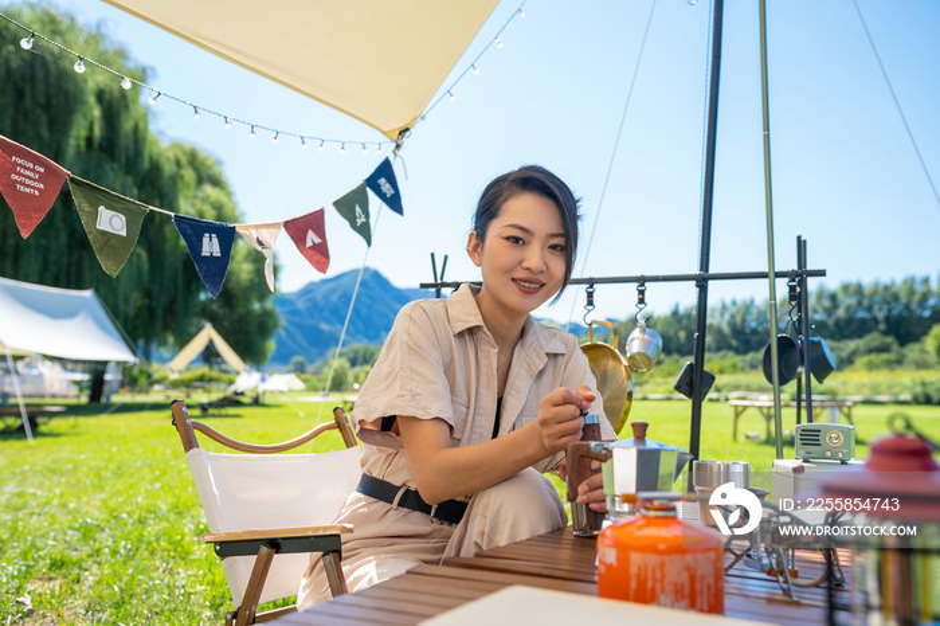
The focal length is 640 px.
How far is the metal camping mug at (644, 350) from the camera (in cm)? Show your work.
Opposite edges: (644, 321), (644, 373)
Real size: about 18.5 cm
Size in pixels = 373 - 321 = 52 px
Distance from the camera = focal length * real size / size in pixels = 640 * 18.5 / 52 = 227.7 cm
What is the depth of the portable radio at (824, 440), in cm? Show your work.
Opposite edges: (795, 441), (854, 443)
Real size: about 10.2 cm
Size in pixels = sqrt((854 - 795)^2 + (443 - 441)^2) = 59 px
Distance from the camera = focal length * real size / size in pixels = 640 * 10.2 / 59 = 110.6 cm
